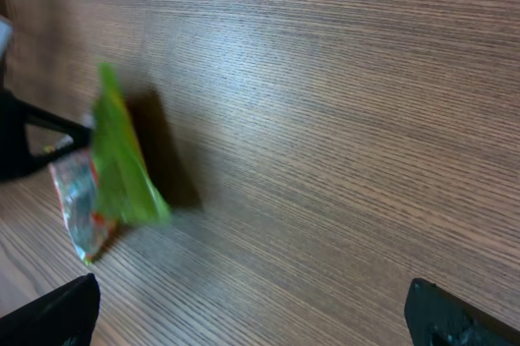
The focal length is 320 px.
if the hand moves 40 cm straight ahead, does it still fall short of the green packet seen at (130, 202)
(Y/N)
N

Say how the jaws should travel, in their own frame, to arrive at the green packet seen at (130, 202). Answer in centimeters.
left by 11.3 cm, then down by 7.2 cm, then forward by 18.2 cm

